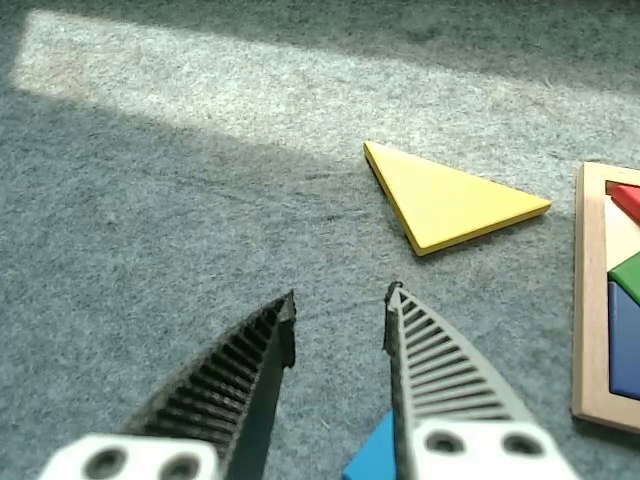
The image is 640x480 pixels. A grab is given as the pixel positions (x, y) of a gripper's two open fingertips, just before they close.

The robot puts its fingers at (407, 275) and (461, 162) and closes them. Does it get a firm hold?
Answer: Yes

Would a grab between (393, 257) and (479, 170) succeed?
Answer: Yes

